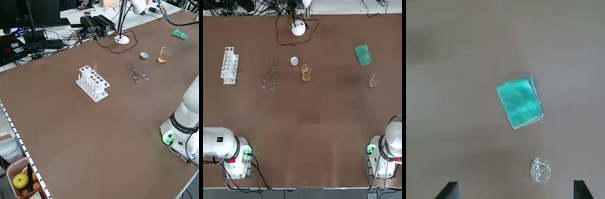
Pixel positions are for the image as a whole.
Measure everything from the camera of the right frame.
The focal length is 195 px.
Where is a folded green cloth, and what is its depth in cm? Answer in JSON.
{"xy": [519, 103], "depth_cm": 62.5}
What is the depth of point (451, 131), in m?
0.653
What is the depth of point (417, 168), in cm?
66.7
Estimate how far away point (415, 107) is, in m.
0.651
